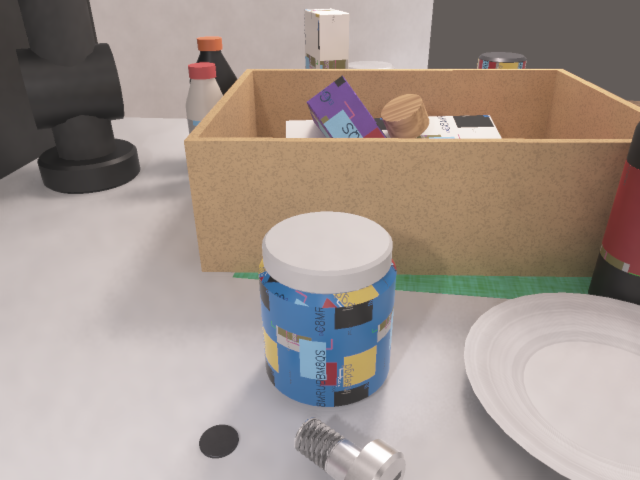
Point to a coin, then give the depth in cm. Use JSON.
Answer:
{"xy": [219, 441], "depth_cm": 29.3}

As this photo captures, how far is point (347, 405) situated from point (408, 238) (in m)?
0.165

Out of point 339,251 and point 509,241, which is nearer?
point 339,251

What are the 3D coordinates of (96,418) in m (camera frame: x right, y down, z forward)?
(-0.136, 0.108, 0.312)

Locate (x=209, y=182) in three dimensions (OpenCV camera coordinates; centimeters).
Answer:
(-8.9, -4.7, 41.5)

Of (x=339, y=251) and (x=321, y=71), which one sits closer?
(x=339, y=251)

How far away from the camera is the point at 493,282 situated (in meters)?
0.438

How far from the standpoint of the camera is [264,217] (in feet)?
1.406

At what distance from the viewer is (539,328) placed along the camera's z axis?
1.210 ft

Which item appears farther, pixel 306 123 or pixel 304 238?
pixel 306 123

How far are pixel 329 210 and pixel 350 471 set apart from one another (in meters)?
0.227

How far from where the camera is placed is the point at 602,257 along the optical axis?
39.6 centimetres

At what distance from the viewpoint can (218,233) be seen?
0.438 meters

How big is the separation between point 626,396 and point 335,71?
1.595 feet

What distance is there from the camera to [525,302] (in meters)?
0.383

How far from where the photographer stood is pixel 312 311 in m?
0.277

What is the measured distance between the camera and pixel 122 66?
3.387 metres

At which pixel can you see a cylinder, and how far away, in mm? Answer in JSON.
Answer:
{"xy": [405, 116], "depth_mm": 509}

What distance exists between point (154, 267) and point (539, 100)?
0.515 m
